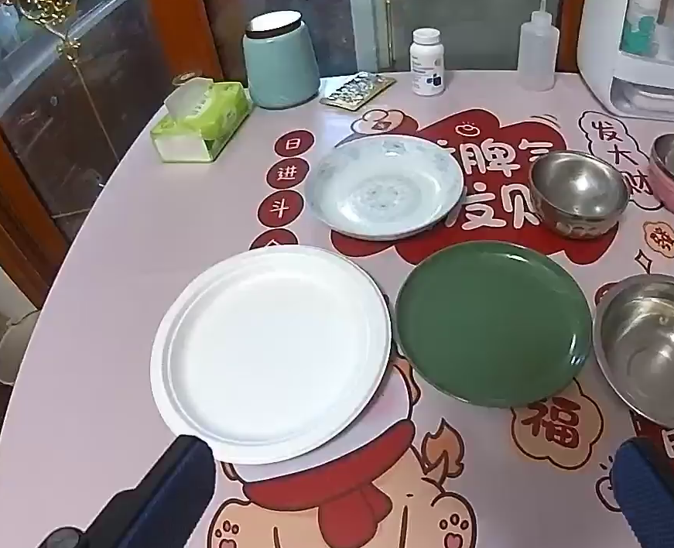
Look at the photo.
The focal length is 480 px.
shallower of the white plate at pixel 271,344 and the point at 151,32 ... white plate at pixel 271,344
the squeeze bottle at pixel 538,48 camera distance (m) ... 0.625
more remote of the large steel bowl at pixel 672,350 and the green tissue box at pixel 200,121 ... green tissue box
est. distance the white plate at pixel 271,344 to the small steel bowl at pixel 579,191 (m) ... 0.361
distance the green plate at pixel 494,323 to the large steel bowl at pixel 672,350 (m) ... 0.176
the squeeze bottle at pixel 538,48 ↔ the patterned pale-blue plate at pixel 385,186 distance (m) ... 0.354
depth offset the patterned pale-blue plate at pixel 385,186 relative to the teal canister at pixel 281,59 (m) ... -0.111
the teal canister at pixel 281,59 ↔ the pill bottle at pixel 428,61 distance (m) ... 0.217
